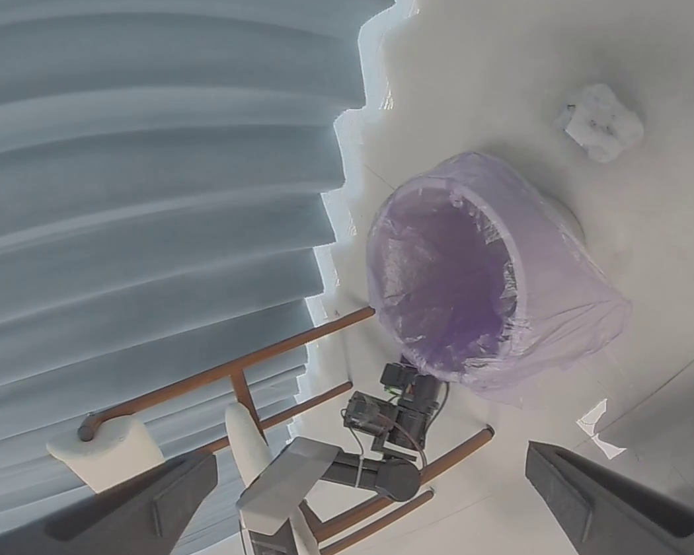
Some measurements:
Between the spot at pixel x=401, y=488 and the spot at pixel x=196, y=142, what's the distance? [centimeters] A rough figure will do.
They're about 70 cm apart.
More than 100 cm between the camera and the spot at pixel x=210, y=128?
no
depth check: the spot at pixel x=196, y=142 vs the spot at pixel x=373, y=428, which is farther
The spot at pixel x=196, y=142.
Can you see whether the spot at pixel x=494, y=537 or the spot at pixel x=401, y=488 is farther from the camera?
My answer is the spot at pixel x=494, y=537.
